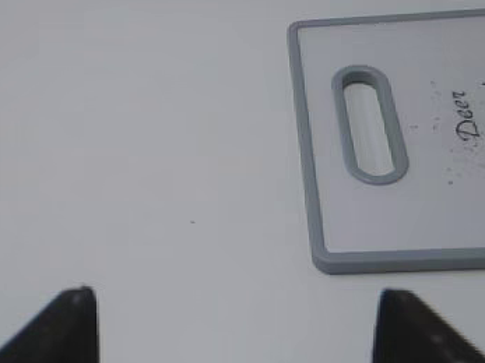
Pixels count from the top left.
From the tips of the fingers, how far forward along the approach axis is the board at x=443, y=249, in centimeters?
25.4
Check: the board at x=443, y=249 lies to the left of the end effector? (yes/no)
No.
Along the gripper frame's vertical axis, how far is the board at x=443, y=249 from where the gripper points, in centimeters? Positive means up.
-11.7
